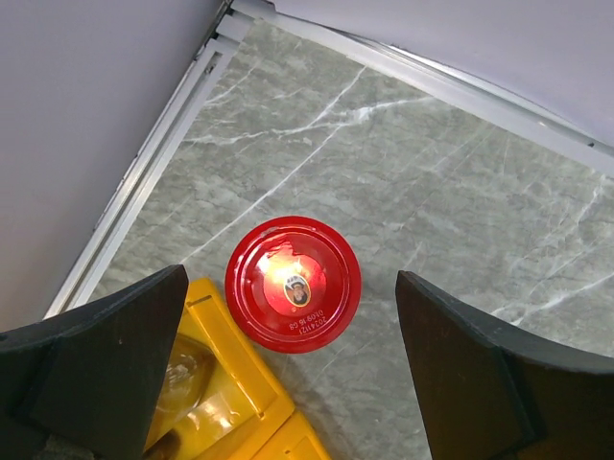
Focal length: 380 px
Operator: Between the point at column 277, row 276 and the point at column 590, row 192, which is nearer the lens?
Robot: the point at column 277, row 276
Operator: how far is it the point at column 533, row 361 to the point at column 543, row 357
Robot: 0.5 centimeters
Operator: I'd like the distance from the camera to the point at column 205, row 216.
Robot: 32.7 centimeters
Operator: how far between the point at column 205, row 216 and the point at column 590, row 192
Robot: 32.8 centimeters
